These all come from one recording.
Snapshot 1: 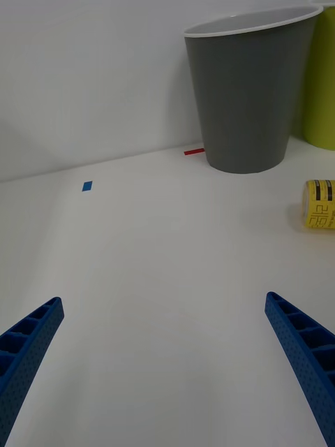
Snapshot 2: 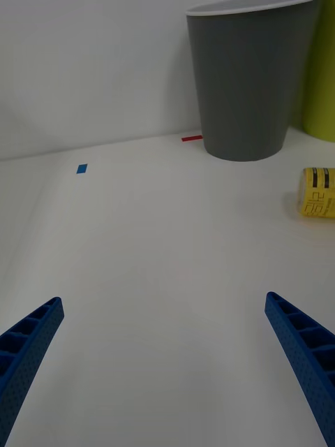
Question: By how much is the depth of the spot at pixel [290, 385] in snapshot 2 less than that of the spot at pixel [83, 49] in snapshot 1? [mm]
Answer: 289 millimetres

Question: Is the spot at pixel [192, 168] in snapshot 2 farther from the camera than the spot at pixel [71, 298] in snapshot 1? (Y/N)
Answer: Y

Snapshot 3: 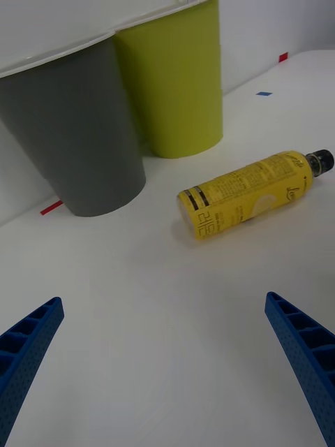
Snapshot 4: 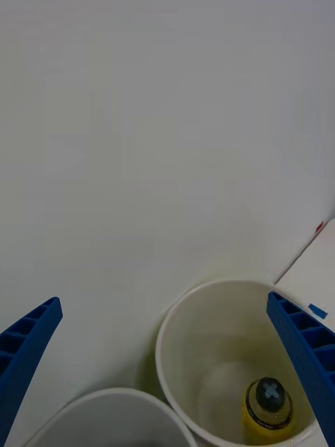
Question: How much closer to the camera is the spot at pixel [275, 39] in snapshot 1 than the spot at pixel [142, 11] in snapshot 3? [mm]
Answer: 169 millimetres

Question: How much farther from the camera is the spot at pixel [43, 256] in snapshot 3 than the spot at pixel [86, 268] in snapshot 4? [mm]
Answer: 154 millimetres

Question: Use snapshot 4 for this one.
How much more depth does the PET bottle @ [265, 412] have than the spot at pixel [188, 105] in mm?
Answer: roughly 62 millimetres

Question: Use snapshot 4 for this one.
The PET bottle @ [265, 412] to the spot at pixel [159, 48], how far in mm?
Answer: roughly 408 millimetres

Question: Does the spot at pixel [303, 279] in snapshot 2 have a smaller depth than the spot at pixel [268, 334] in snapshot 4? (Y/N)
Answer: Y

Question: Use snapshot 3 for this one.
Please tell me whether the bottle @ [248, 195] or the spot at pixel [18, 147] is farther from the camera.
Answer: the spot at pixel [18, 147]

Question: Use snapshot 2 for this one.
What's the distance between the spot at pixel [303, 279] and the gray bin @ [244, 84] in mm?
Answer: roughly 294 millimetres

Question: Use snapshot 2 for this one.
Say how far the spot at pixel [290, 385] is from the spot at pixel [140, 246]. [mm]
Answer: roughly 229 millimetres

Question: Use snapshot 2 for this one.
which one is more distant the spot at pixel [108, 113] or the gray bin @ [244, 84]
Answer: the spot at pixel [108, 113]

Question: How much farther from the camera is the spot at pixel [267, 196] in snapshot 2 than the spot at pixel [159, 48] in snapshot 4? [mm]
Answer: 197 millimetres

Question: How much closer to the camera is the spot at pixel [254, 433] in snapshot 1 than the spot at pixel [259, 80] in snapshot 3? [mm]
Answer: 539 millimetres

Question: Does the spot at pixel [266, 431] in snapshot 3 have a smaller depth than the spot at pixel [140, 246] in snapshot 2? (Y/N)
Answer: Y

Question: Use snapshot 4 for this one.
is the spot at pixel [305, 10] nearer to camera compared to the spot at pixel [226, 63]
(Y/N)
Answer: N

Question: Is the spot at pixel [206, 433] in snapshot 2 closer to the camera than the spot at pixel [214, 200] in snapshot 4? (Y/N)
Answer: Y

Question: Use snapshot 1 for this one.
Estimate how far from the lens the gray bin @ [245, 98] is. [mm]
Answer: roughly 416 millimetres

